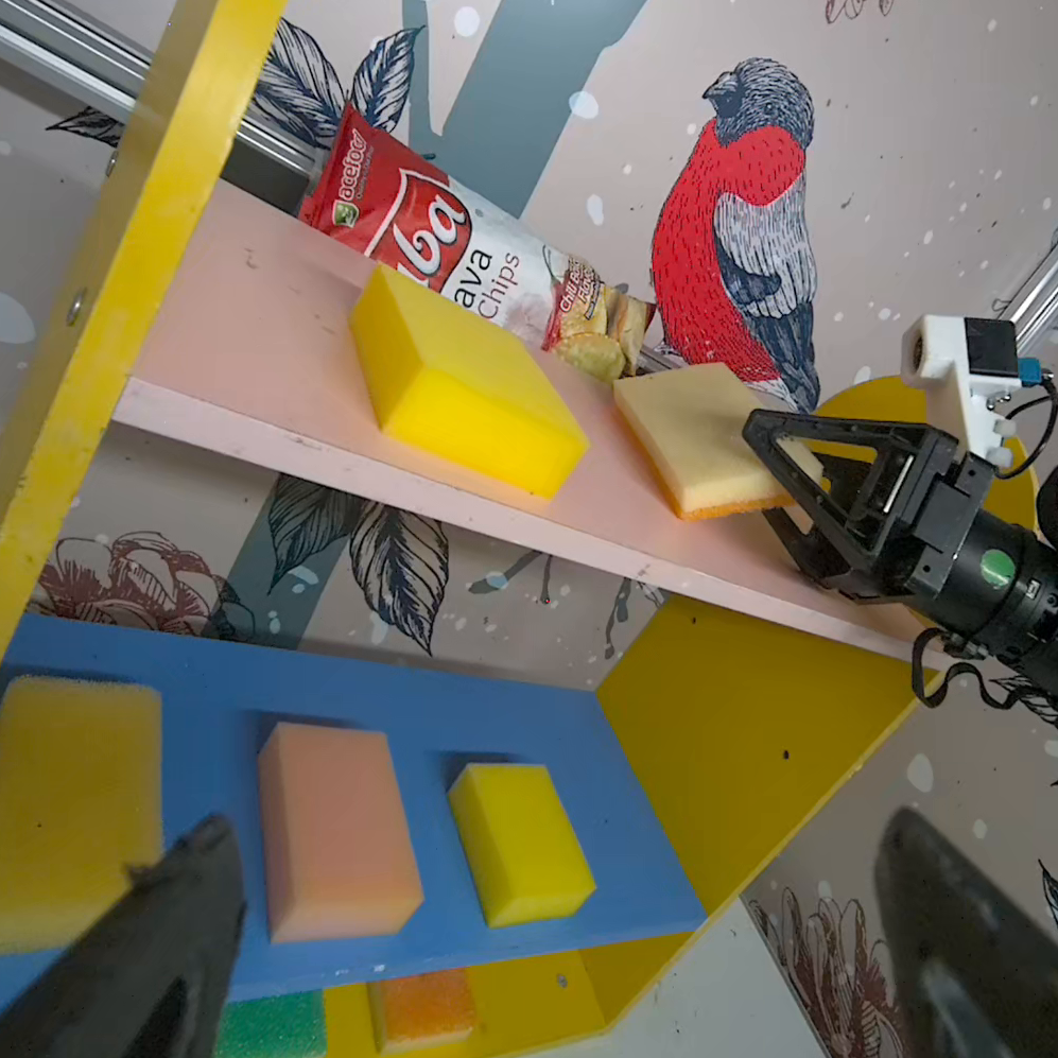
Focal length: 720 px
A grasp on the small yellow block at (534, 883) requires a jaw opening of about 7.2 centimetres.
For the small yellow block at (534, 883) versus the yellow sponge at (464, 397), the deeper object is the small yellow block.
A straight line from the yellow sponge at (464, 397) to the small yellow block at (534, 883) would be 33.2 centimetres long.
